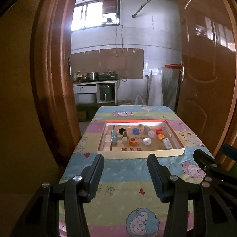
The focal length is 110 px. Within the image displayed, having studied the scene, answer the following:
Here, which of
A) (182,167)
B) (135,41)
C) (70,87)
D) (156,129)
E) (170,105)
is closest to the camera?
(182,167)

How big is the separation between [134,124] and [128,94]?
1.836 m

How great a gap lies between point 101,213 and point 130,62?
236.0 cm

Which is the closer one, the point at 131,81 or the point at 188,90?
the point at 188,90

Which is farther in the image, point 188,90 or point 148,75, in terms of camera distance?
point 148,75

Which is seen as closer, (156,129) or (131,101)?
(156,129)

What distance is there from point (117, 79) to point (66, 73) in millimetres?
1572

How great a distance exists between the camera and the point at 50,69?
0.845 feet

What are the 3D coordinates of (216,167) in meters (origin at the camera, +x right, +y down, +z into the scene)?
(0.097, 0.047, 0.071)

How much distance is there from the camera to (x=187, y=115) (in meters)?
1.006

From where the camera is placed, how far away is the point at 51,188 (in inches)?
2.44

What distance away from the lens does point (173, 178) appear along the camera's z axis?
6.9 centimetres

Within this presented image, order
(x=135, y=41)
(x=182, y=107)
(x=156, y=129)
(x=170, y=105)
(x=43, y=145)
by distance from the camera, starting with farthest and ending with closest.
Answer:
(x=135, y=41) > (x=170, y=105) > (x=182, y=107) > (x=156, y=129) > (x=43, y=145)

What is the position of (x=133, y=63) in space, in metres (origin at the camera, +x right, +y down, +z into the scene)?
(0.292, -1.134, 2.092)

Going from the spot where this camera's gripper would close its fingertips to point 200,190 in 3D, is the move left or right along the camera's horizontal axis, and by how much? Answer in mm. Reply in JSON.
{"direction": "right", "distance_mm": 50}

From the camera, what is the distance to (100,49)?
1.999 meters

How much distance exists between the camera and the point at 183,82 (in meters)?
1.079

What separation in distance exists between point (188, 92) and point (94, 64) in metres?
1.888

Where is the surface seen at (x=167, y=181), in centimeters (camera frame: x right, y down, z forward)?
(3.7, 4.7, 6.9)

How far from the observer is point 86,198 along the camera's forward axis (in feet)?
0.203

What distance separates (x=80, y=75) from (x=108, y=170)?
2.300m

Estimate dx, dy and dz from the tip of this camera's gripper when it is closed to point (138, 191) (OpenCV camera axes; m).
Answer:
(0.038, 0.139, 0.109)

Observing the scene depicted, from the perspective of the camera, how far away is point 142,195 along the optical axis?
0.737 ft

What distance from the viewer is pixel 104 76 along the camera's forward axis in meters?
1.762

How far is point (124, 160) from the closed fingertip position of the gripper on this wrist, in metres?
0.232

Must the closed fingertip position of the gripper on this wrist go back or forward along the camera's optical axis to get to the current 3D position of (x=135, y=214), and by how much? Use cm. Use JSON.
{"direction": "forward", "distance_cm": 5.1}

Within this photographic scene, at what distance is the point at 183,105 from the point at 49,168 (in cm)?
129.5
